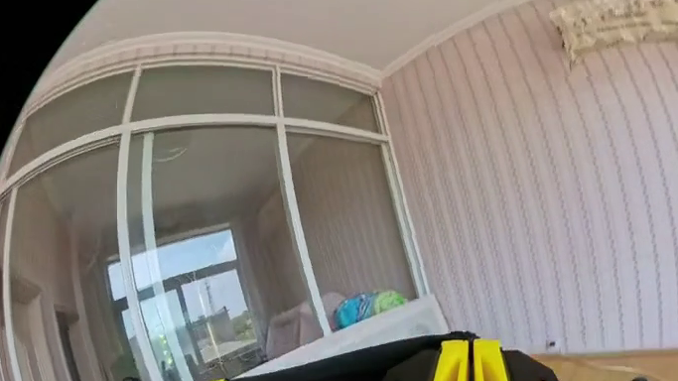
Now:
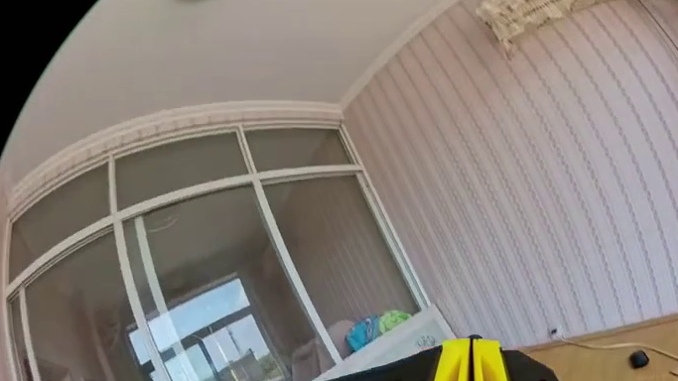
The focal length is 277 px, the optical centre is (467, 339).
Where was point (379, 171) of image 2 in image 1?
[406, 147]
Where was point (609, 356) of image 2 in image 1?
[609, 377]
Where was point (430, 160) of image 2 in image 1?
[463, 147]
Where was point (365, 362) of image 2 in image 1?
[355, 341]
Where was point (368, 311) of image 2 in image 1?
[364, 287]
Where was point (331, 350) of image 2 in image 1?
[322, 321]
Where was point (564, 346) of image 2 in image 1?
[562, 361]
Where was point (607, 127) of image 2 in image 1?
[647, 157]
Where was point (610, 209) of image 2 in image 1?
[634, 236]
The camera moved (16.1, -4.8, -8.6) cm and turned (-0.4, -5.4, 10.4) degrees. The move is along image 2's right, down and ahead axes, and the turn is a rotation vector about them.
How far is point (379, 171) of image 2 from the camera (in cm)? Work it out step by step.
Match in image 1: (406, 147)
Lens distortion: too large to triangulate
Estimated depth ≈ 210.2 cm
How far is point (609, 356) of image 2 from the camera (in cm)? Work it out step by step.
Match in image 1: (609, 377)
Lens distortion: too large to triangulate
Estimated depth ≈ 145.4 cm
